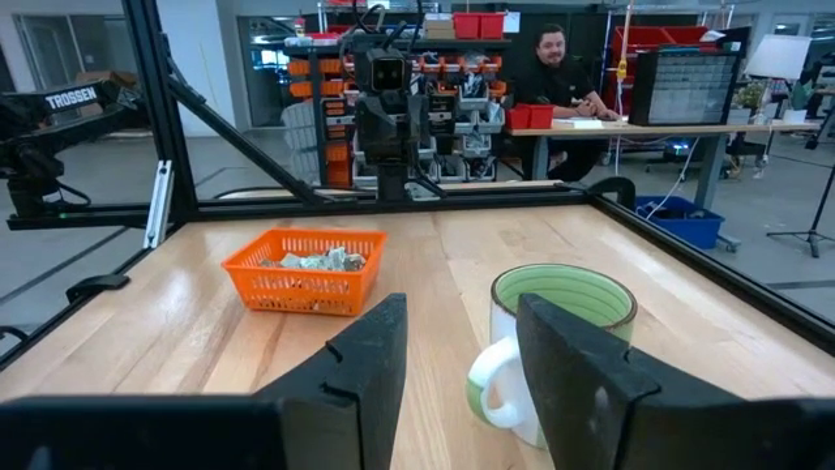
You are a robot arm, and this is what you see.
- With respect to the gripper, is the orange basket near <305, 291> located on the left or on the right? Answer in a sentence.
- Pretty sure it's left.
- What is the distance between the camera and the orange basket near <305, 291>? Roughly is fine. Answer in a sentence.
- It's 0.42 metres away.
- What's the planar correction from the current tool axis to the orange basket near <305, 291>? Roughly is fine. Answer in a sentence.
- It's 0.13 metres left and 0.14 metres down.
